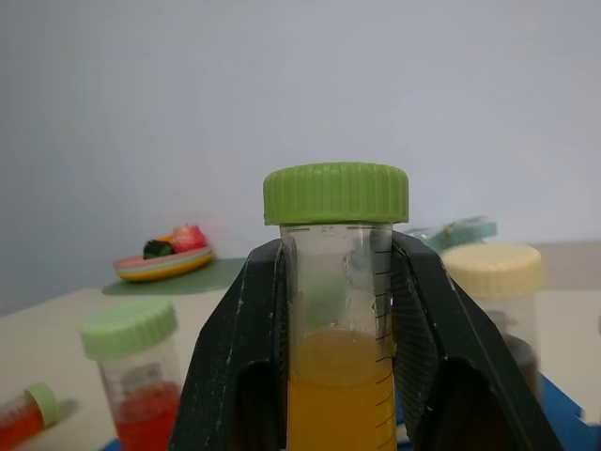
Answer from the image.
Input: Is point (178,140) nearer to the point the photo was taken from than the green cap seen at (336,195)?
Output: no
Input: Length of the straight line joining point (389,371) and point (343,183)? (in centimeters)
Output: Somewhere around 4.6 cm.
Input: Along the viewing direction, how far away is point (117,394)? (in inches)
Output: Its depth is about 5.9 in.
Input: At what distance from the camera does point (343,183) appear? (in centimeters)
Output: Maybe 7.8 cm.
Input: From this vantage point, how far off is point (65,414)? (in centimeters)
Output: Somewhere near 28.8 cm.
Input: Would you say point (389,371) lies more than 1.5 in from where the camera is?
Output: yes
